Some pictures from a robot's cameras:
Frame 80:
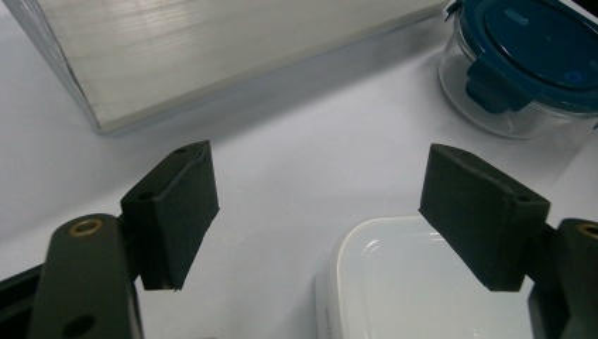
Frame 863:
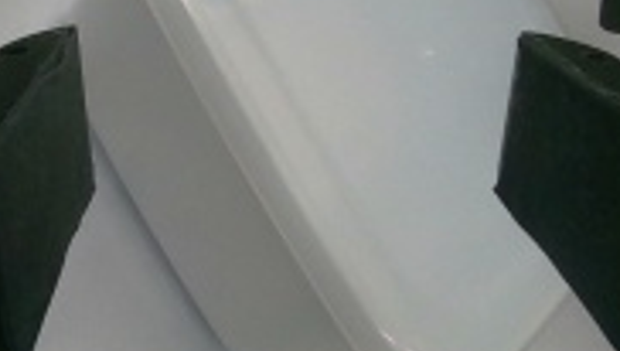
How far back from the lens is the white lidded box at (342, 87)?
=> 15 centimeters.
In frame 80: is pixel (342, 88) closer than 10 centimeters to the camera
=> No.
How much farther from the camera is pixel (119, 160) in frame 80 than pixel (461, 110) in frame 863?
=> 4 centimeters.
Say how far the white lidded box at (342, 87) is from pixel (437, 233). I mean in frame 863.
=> 4 centimeters.
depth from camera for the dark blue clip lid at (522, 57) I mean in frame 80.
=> 23 centimeters.
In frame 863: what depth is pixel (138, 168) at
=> 17 centimeters.
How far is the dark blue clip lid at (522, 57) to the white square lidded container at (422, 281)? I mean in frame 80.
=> 20 centimeters.
